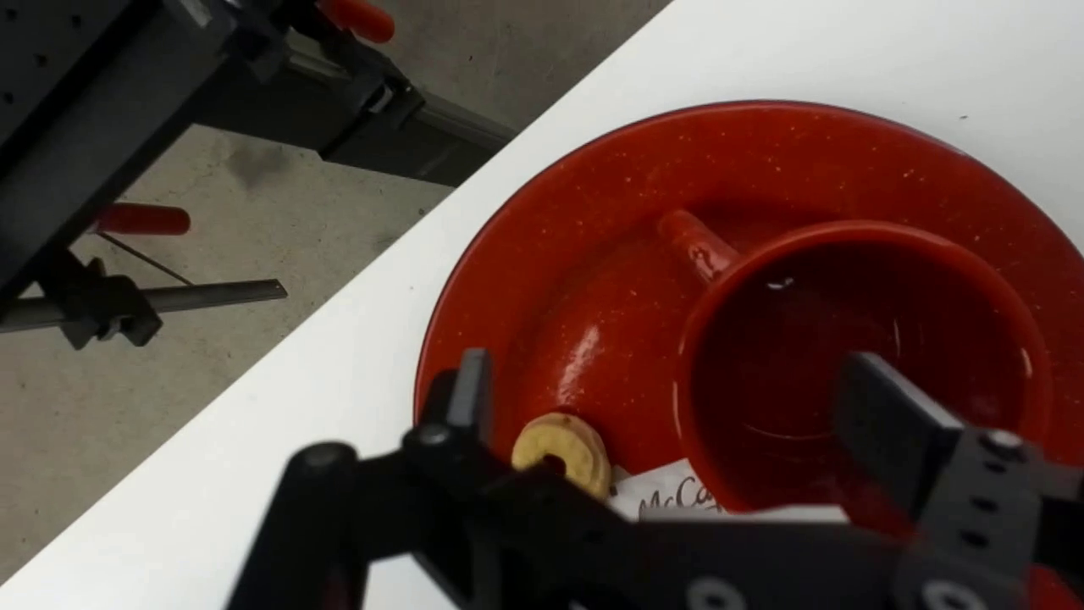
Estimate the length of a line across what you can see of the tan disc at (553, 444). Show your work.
Physical size ≈ 4.2 cm
Edge pixels: (521, 433), (610, 466)
Size in the image = √((610 - 521)² + (466 - 433)²) = 95 px
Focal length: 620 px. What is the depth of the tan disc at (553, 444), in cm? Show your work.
Depth = focal length × physical size / size in the image = 620 × 4.2 / 95 = 27.4 cm
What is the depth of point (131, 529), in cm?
35.6
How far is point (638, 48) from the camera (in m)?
0.263
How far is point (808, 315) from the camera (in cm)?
24.9
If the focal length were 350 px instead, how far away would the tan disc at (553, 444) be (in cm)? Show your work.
Depth = focal length × physical size / size in the image = 350 × 4.2 / 95 = 15.5 cm
